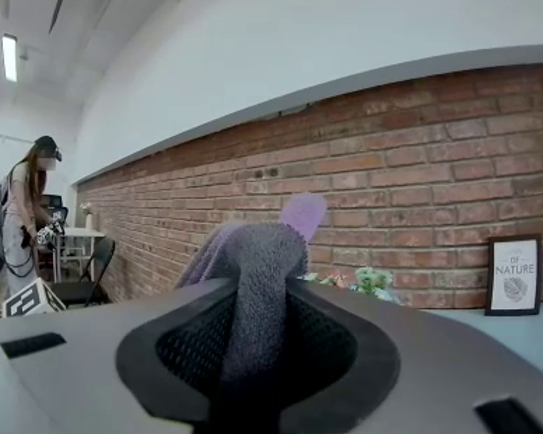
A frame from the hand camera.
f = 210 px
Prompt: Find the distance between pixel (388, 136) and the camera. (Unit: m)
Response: 0.572

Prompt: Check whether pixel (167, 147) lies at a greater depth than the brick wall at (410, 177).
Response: Yes

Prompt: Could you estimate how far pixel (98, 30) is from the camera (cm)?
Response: 144.3

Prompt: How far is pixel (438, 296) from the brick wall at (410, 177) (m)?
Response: 0.350

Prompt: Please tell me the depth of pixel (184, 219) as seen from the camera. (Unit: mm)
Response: 1120

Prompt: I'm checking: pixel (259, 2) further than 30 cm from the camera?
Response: Yes

